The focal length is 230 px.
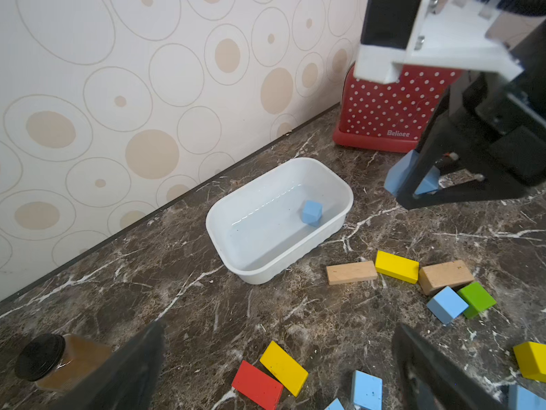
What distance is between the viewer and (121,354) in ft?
0.248

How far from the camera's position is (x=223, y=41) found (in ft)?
1.521

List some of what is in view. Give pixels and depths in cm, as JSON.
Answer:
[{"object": "jar", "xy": [59, 358], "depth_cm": 26.9}]

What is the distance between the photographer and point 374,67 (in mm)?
156

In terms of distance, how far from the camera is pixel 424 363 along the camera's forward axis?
7.4 centimetres

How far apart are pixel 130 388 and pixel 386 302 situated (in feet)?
1.137

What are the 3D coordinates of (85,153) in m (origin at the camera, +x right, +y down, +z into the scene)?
(-0.341, -0.089, 0.427)

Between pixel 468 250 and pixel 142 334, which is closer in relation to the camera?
pixel 142 334

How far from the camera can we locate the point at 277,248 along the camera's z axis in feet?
1.364

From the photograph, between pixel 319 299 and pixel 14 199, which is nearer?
pixel 319 299

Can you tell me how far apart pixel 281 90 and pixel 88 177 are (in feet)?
1.539

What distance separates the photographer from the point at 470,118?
129mm

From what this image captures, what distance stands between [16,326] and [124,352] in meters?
0.536

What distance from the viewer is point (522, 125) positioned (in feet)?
0.363

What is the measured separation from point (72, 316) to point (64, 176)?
0.757 feet

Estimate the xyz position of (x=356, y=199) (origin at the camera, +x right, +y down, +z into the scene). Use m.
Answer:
(0.171, -0.011, 0.462)

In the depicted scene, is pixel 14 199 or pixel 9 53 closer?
pixel 9 53

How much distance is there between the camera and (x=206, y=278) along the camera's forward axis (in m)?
0.405
